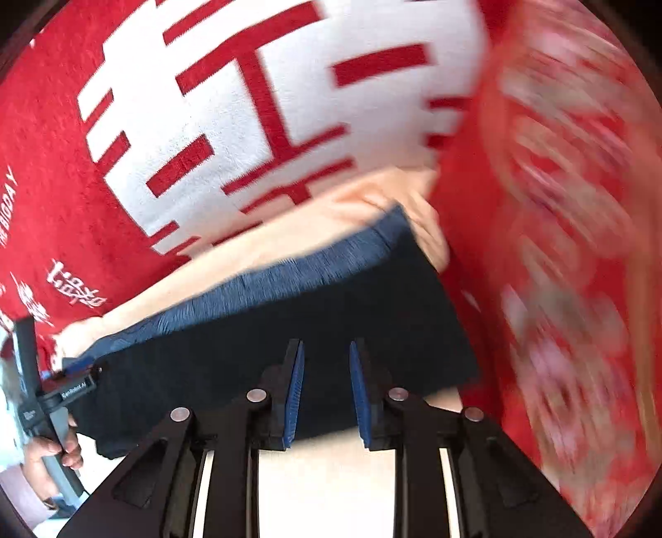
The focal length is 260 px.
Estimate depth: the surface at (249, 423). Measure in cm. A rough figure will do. 7 centimeters
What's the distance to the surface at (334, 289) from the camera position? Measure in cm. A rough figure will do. 22 centimeters
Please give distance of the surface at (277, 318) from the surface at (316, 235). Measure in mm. 93 millimeters
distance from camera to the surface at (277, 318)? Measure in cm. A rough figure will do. 23 centimeters
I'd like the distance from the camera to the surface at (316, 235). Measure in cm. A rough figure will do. 26 centimeters
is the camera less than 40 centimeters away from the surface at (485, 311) yes
